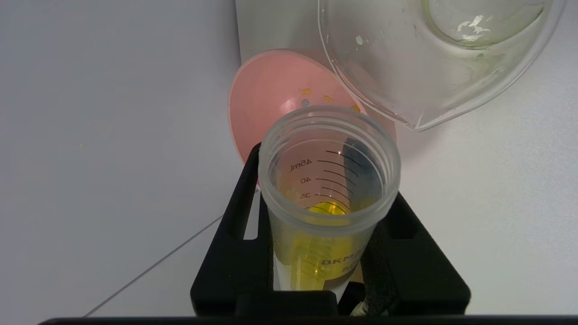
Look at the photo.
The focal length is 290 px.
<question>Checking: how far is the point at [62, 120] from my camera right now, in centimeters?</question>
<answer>21.6 cm</answer>
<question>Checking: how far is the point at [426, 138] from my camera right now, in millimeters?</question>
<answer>238 mm</answer>
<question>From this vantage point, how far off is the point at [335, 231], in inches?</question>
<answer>2.8 in</answer>
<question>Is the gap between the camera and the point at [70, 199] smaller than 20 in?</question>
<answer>Yep</answer>
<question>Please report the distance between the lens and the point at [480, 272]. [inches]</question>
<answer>10.2 in</answer>
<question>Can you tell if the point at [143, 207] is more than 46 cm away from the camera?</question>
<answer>Nope</answer>
